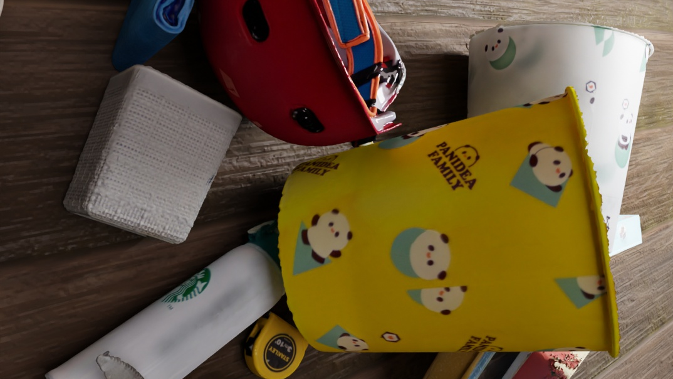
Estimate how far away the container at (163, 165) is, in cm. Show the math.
Endpoints: (181, 82), (115, 227)
Physical size ≈ 12.7 cm
Apparent size = sqrt((181 - 115)^2 + (227 - 82)^2) = 159 px
Focal length ≈ 570 px
Distance from the camera = focal length * physical size / apparent size = 570 * 12.7 / 159 = 45.5 cm
